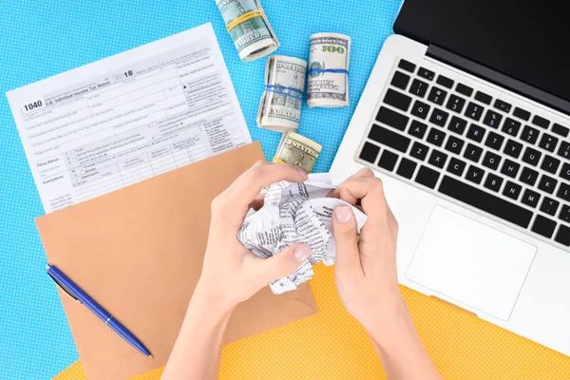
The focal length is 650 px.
the keyboard key at pixel [485, 201] maximum length:
8.9 centimetres
estimated width of the blue ballpoint pen:
0.9 centimetres
required jaw opening for the roll of dollar bill at pixel [282, 93]:
3.7 centimetres
